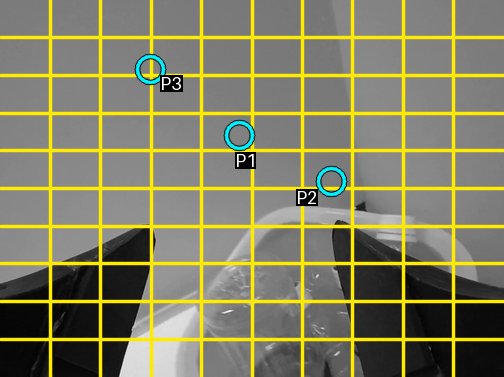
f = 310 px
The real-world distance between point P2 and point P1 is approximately 216 millimeters.
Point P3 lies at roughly 413 millimeters from the camera.
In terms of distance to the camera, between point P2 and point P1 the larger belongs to point P2.
